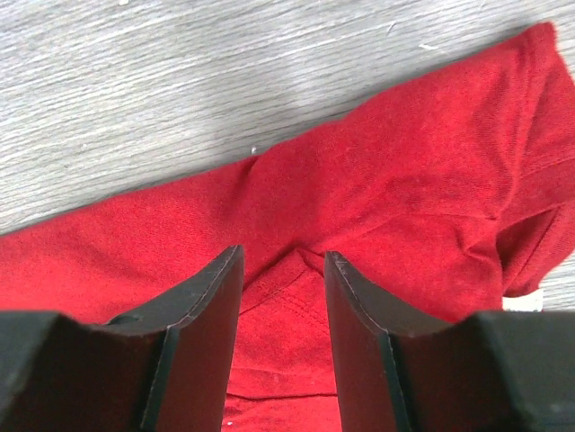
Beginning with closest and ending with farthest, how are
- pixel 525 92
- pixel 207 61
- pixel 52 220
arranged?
pixel 525 92 → pixel 207 61 → pixel 52 220

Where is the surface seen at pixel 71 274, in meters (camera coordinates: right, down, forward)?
(-0.127, 0.034, 0.204)

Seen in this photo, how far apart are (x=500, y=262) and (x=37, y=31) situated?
260 millimetres

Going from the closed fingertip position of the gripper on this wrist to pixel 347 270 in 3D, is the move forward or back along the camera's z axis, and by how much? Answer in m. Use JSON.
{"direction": "back", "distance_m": 0.035}

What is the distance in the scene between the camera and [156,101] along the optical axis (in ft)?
0.582

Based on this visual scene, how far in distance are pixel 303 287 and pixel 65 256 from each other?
138 mm

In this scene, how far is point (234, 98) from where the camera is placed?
0.572 feet

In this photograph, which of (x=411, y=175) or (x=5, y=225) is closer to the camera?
(x=411, y=175)

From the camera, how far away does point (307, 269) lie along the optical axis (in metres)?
0.186

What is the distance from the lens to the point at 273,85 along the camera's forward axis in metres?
0.171

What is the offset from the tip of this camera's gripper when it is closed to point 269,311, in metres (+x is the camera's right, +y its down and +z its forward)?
(-0.008, 0.036, 0.047)

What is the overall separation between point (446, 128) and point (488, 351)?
0.144 meters

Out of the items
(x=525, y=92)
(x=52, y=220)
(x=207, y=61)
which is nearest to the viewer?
(x=525, y=92)

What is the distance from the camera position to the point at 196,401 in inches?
3.05

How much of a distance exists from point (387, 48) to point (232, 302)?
0.433 ft

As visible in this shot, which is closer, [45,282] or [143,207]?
[143,207]

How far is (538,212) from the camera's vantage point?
0.547 feet

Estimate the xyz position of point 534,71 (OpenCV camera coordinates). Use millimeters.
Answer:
(103, -60, 146)

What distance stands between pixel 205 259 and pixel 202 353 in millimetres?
106

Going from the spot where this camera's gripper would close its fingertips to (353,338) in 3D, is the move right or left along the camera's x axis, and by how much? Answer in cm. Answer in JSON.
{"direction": "right", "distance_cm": 1.8}

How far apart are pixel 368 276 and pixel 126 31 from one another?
0.174m

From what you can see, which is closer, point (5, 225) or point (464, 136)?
point (464, 136)

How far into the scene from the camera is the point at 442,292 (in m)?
0.189

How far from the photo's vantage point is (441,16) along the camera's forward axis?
6.13 inches

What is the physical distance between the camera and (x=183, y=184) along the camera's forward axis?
0.178m

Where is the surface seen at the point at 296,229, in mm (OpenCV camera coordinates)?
(4, 7, 176)

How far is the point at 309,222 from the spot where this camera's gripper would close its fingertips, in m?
0.032
